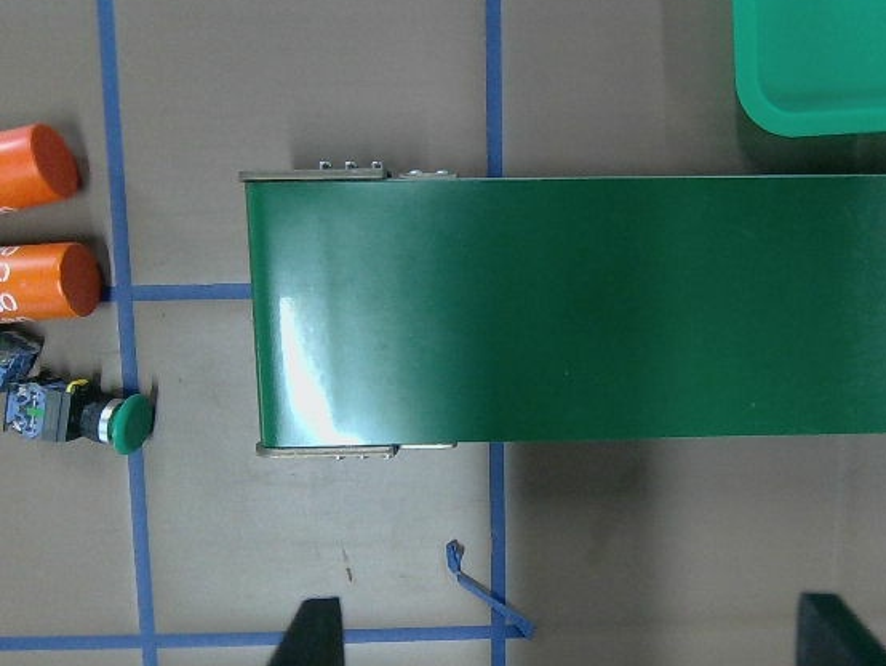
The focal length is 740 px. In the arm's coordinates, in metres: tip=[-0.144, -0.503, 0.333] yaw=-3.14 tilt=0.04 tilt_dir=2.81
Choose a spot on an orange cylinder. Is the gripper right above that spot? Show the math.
Orange cylinder: at (48, 279)
Going straight down, the gripper lands at: (519, 384)
Error right in the image ≈ -0.274 m
Error up in the image ≈ 0.061 m
Image right, in the arm's axes = (cos(yaw), sin(yaw)) = (cos(-3.14), sin(-3.14)) = (-1.000, -0.002)
Image up, in the arm's axes = (-sin(yaw), cos(yaw)) = (0.002, -1.000)
Move = error right * image right + error up * image up = -0.274 * (-1.000, -0.002) + 0.061 * (0.002, -1.000) = (0.274, -0.060) m
New position = tip + move = (-0.144, -0.503) + (0.274, -0.060) = (0.130, -0.563) m
Length of the move = sqrt(0.274^2 + (-0.060)^2) = 0.280 m
Lined up (within 0.02 m)? 0.280 >= 0.02, so no
